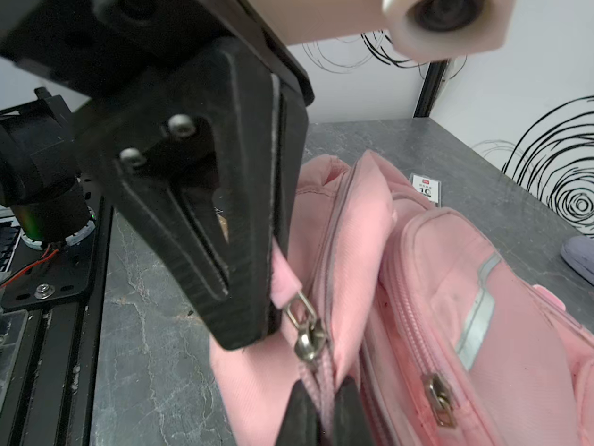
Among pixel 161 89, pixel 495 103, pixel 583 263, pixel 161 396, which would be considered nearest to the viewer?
pixel 161 89

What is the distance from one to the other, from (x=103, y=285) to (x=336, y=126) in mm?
520

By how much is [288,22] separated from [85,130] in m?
0.074

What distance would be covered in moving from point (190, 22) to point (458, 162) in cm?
67.6

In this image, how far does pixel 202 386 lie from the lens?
0.294 meters

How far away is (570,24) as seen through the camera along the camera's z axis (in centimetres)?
52.3

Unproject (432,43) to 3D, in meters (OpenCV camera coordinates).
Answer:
(0.040, -0.049, 0.088)

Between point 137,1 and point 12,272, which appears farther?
point 12,272

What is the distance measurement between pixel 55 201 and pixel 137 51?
33.2 centimetres

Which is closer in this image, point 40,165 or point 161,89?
point 161,89

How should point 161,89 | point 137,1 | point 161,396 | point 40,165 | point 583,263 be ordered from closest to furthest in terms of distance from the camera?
point 137,1
point 161,89
point 161,396
point 40,165
point 583,263

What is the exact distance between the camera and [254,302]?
9.3 centimetres

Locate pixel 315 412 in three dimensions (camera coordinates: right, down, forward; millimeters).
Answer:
(5, 43, 78)

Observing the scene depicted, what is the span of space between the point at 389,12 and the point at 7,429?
1.183ft

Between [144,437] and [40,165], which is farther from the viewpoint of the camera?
[40,165]

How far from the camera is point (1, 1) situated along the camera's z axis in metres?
0.079

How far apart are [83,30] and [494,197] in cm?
63.6

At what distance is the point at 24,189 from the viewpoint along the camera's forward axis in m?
0.312

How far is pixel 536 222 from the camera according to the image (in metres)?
0.517

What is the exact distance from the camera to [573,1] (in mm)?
515

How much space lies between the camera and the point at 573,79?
528 millimetres

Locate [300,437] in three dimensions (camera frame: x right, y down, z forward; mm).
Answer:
(1, 43, 70)

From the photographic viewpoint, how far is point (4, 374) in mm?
287
